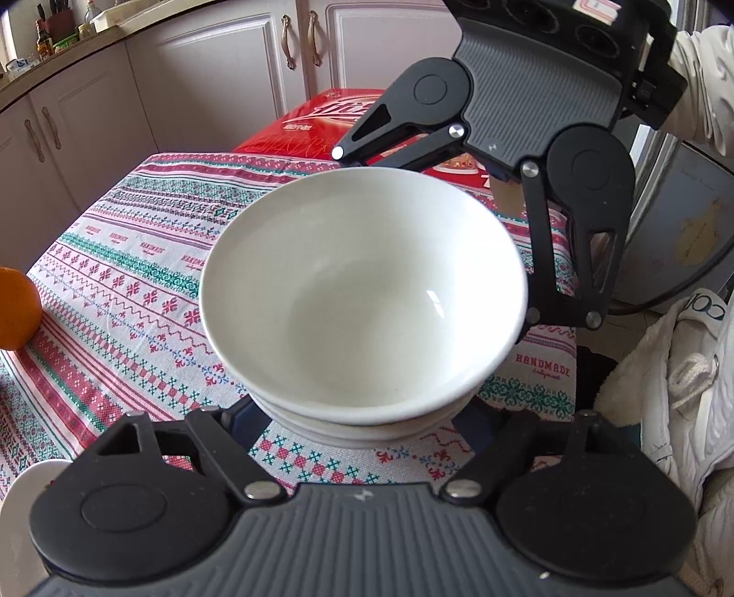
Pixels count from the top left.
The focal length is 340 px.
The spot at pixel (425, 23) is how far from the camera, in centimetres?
approximately 50.8 centimetres
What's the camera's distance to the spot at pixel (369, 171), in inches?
approximately 5.6 inches
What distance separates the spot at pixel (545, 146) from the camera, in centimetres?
approximately 12.1 centimetres
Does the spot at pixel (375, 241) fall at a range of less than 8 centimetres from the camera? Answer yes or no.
no
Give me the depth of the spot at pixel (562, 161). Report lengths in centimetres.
approximately 11.8 centimetres
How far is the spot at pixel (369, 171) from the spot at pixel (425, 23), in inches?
approximately 25.5 inches
